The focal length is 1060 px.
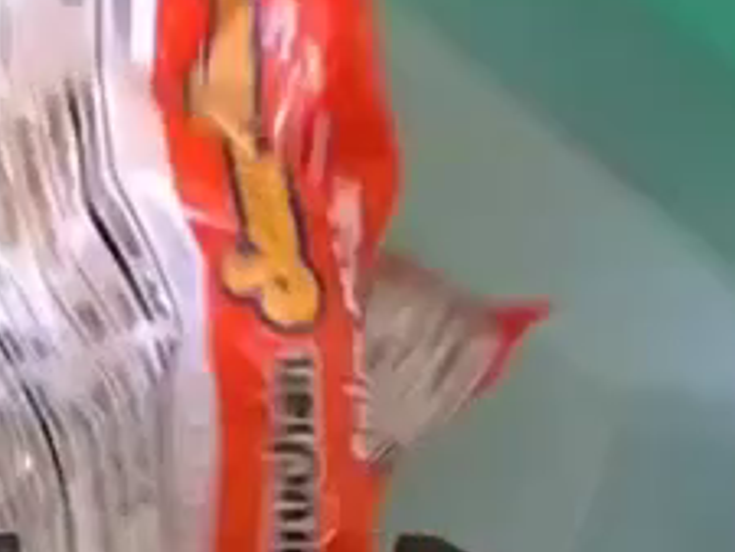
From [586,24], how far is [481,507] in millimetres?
149

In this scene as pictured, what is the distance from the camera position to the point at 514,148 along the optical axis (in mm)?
336

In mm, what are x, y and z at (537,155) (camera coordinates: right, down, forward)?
(48, -35, 341)

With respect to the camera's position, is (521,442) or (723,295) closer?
(521,442)

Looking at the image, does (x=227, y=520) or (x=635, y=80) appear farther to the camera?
(x=635, y=80)

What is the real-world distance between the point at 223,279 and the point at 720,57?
307 mm

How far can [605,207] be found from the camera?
0.357 meters

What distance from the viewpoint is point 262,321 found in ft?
0.368

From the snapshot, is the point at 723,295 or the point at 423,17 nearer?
the point at 423,17

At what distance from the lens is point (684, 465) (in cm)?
37.1

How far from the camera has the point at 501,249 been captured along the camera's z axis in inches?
13.10

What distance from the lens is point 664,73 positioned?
14.59 inches

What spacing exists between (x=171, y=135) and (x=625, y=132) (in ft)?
0.873

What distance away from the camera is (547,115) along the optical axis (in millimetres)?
342

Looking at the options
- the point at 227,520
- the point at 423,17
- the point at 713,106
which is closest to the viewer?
the point at 227,520

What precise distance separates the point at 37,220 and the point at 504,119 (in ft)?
0.760

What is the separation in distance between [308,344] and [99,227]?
0.087 feet

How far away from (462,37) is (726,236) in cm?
12.4

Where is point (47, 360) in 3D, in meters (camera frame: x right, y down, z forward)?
(-0.036, 0.009, 0.116)

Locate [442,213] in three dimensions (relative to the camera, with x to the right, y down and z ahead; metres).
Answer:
(0.020, -0.017, 0.320)

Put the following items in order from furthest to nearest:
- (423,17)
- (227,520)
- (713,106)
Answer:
(713,106)
(423,17)
(227,520)

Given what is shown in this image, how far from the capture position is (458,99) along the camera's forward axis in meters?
0.324

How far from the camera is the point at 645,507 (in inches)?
14.01
